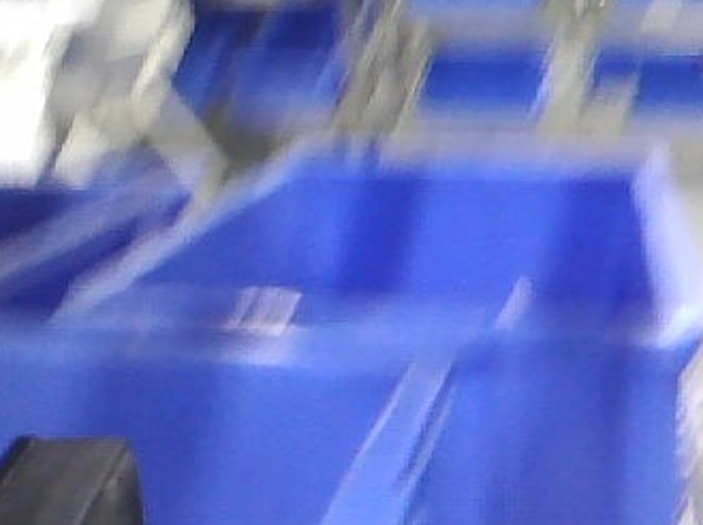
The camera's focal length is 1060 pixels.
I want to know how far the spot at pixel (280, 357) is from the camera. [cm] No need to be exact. 47 cm.
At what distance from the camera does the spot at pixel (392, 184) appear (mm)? 938 mm.
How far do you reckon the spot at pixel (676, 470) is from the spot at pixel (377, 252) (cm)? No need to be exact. 46 cm.
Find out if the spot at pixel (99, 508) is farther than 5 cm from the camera Yes.
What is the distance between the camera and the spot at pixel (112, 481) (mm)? 108 mm.
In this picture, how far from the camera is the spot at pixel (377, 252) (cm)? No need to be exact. 96 cm.
